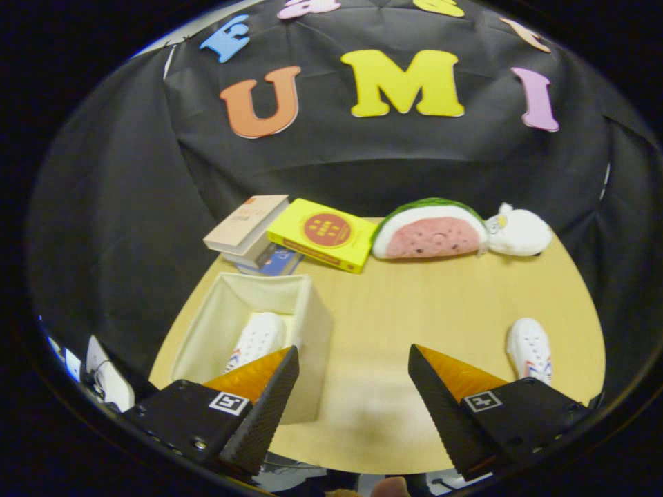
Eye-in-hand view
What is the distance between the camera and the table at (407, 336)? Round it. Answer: about 37 centimeters
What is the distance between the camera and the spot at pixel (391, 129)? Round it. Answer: about 61 centimeters
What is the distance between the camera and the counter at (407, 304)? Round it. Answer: about 44 centimeters
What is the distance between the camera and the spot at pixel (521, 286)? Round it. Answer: about 38 centimeters
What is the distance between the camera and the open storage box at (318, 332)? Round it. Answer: about 35 centimeters
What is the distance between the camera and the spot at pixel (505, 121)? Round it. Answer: about 44 centimeters
